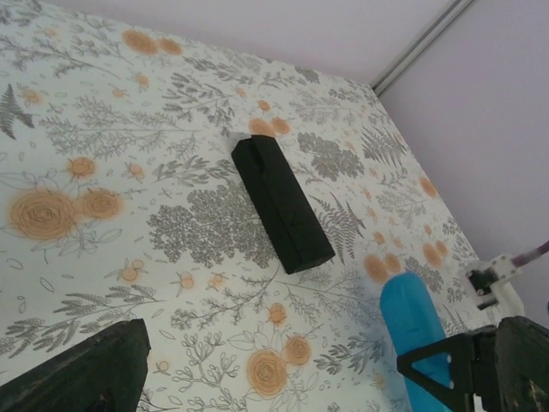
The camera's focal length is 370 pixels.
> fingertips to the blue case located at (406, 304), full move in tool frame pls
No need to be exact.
right: 9cm / down: 19cm / forward: 24cm
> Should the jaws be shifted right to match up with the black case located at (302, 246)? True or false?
false
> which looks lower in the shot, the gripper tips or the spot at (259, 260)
the gripper tips
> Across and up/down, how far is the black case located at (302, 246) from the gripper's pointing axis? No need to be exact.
left: 2cm / down: 13cm
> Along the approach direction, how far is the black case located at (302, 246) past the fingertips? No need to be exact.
26cm
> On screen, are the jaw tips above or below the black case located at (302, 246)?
below
